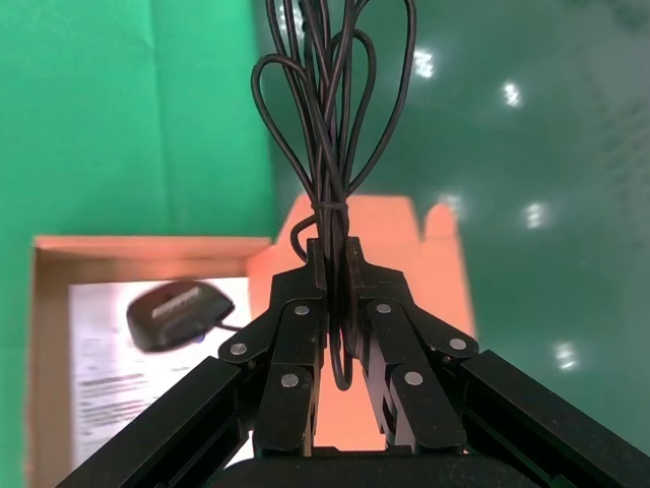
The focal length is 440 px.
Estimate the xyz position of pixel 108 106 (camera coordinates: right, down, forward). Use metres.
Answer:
(-0.193, -0.122, 0.385)

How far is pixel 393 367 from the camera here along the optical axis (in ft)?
0.306

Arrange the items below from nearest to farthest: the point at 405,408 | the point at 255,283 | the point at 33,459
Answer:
the point at 405,408
the point at 33,459
the point at 255,283

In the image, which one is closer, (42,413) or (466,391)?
(466,391)

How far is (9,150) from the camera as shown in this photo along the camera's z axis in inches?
13.03

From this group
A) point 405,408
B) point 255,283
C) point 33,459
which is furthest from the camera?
point 255,283

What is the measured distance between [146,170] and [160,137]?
37mm

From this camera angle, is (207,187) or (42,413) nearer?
(42,413)

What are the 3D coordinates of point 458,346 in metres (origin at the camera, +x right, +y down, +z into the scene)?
(0.030, 0.023, 0.102)

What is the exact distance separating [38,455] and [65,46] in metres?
0.330

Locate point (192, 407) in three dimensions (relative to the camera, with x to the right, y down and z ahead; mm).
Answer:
(-25, 31, 83)

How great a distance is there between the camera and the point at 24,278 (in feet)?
1.043

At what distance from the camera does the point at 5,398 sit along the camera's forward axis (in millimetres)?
295

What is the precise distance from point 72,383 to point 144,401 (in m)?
0.055

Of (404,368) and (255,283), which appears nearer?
(404,368)

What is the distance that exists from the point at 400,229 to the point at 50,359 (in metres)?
0.316

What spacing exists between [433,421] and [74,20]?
453 mm

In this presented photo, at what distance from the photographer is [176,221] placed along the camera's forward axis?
391 millimetres

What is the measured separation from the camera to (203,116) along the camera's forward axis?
1.434 ft

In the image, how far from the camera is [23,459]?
0.962 ft

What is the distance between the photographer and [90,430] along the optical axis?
0.314 metres

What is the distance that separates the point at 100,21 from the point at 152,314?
0.903 ft

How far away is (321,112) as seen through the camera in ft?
0.449
